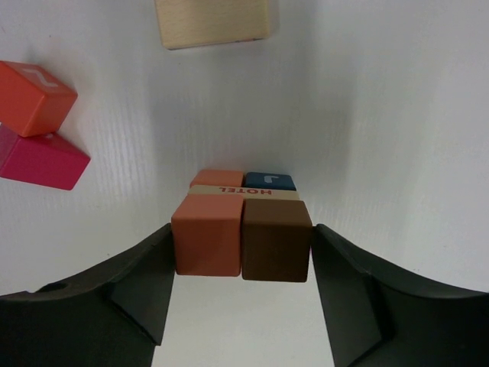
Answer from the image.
Input: Which way should I push the dark brown block at (277,225) to get it closer to the red-orange cube at (36,102): left or right, from the camera's view?
Output: left
Input: Counting items across the picture from one side, which side, right or left, should you count from for the dark brown block at (277,225) to be counted before the magenta block at (43,160)?
Output: right
Input: Picture a shutter sliding up over the image from the bottom. Which gets covered first: the dark brown block at (277,225) or the red-orange cube at (36,102)?
Output: the dark brown block
Input: To push the magenta block at (43,160) aside, should the gripper travel along the right or left part of the frame?
Output: left
Input: For someone being photographed and looking back at this camera, is the red-orange cube at (36,102) on their right or left?
Output: right
